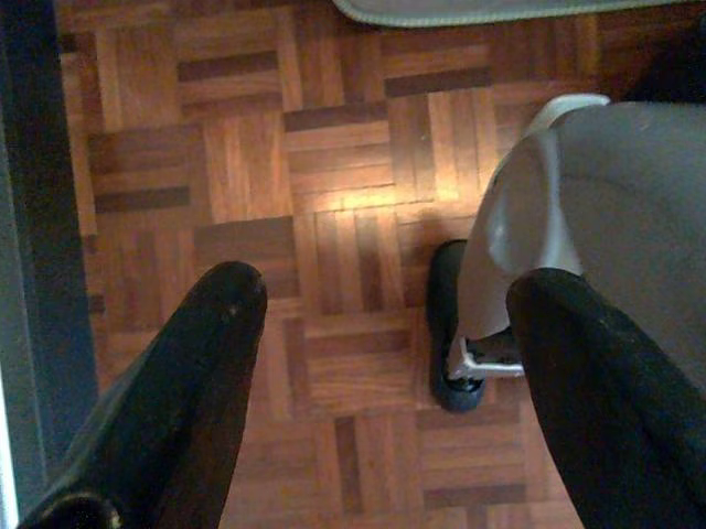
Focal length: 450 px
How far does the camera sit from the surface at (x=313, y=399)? 579 mm
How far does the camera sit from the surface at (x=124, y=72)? 571 mm
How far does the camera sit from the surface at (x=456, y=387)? 542 mm
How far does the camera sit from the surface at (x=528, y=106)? 545 mm
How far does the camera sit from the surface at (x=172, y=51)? 567 mm
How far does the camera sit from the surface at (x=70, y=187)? 572 mm
